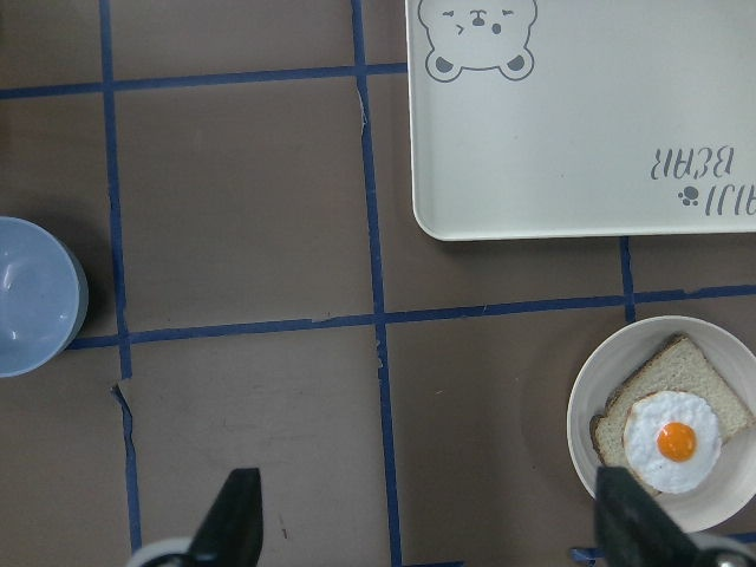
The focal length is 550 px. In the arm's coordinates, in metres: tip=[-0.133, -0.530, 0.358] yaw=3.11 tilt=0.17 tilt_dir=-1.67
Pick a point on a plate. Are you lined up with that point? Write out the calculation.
Plate: pixel (586, 402)
Where the gripper would land: (393, 368)
Error right in the image ≈ 0.180 m
Error up in the image ≈ -0.033 m
Image right, in the arm's axes = (cos(yaw), sin(yaw)) = (cos(3.11), sin(3.11)) = (-1.000, 0.032)
Image up, in the arm's axes = (-sin(yaw), cos(yaw)) = (-0.032, -1.000)
Move = error right × image right + error up × image up = 0.180 × (-1.000, 0.032) + (-0.033) × (-0.032, -1.000) = (-0.179, 0.039) m
Goal = tip + move = (-0.133, -0.530) + (-0.179, 0.039) = (-0.312, -0.491) m
Length of the move = √((-0.179)² + 0.039²) = 0.183 m
Lined up (within 0.02 m)? 0.183 ≥ 0.02, so no
